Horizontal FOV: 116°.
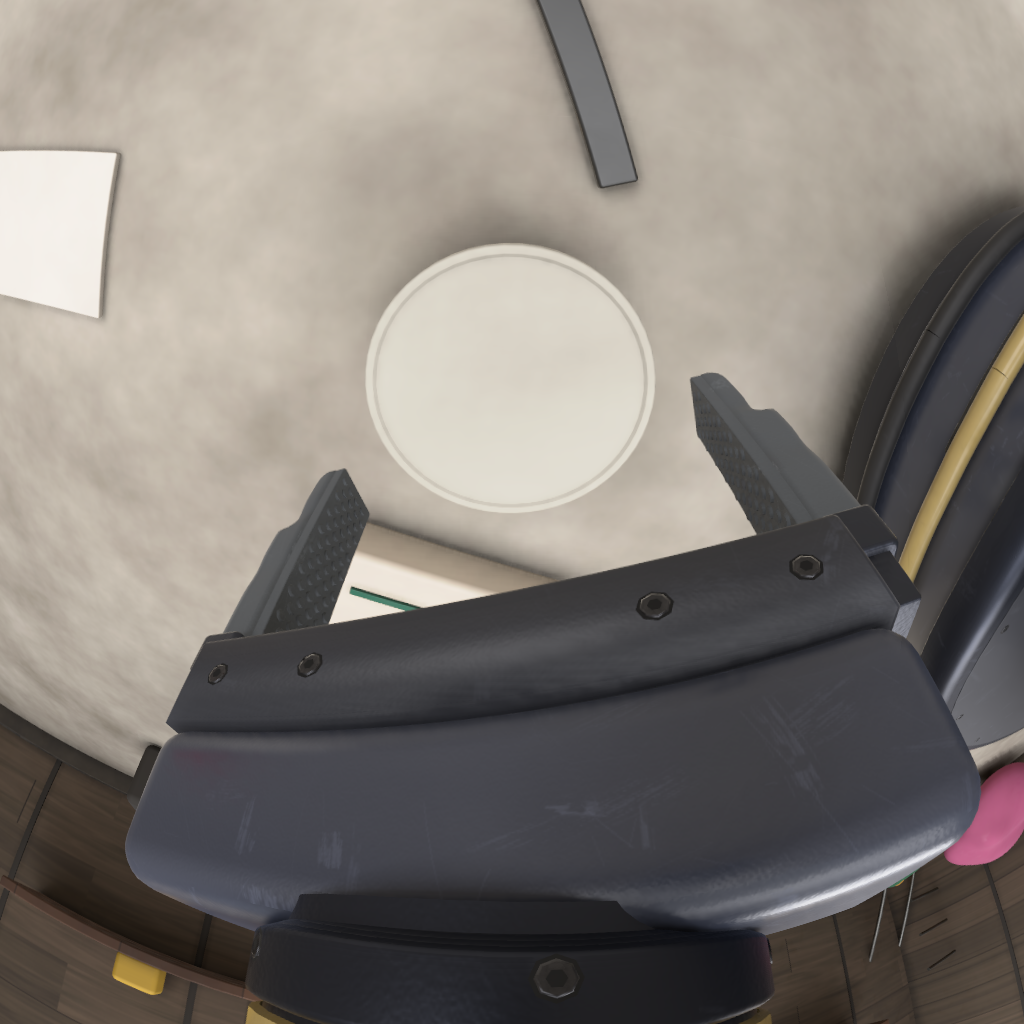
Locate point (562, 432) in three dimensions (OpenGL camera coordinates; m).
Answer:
(0.030, 0.048, -0.300)

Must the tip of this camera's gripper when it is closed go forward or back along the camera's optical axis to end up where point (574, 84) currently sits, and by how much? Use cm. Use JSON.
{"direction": "forward", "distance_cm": 10.2}

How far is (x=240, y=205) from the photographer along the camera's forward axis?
1.013 ft

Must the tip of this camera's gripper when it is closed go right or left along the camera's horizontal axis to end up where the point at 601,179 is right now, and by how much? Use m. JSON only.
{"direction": "right", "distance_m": 0.061}

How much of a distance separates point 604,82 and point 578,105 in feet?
0.087

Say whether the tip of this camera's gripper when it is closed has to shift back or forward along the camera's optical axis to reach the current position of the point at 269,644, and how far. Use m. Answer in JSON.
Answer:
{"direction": "back", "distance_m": 0.079}

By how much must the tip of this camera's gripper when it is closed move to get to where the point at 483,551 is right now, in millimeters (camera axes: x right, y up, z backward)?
(-30, -59, -354)

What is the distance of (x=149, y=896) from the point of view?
0.828m

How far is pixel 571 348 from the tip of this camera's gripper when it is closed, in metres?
0.138

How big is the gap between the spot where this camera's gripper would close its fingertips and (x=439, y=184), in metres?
0.273

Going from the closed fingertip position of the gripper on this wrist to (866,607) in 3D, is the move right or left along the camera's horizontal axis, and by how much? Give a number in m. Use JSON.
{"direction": "right", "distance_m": 0.040}

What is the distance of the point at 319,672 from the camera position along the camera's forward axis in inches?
2.67

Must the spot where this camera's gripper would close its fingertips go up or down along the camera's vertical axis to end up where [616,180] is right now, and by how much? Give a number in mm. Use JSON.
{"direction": "up", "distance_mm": 213}

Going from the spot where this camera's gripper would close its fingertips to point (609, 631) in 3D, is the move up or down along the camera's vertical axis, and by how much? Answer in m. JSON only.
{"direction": "down", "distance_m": 0.034}

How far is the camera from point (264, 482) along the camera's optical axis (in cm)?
46.2

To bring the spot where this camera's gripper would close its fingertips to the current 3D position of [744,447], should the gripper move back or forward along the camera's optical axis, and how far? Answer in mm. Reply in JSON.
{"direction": "back", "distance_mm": 51}

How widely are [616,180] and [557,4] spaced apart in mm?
143

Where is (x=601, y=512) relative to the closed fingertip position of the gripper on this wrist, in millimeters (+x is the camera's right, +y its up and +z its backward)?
(84, -20, -325)

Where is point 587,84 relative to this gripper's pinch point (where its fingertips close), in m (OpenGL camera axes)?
(0.050, 0.272, -0.101)

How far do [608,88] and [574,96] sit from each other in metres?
0.025
